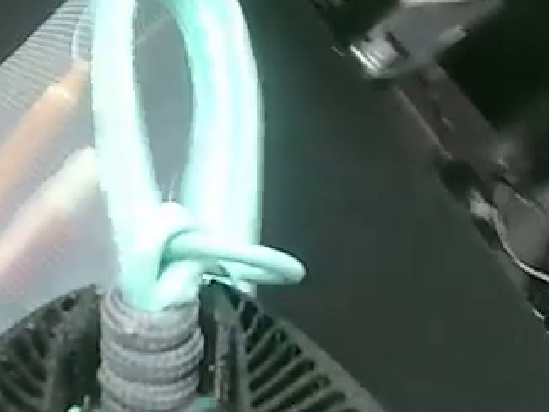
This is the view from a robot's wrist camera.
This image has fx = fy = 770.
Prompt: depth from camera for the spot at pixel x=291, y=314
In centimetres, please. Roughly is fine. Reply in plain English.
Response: The camera is 40 cm from the spot at pixel x=291, y=314.

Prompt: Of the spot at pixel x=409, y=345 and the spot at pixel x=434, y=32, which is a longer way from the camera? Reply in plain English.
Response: I'd go with the spot at pixel x=434, y=32.

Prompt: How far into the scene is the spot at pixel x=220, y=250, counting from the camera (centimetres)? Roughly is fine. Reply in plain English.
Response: Around 13 cm.

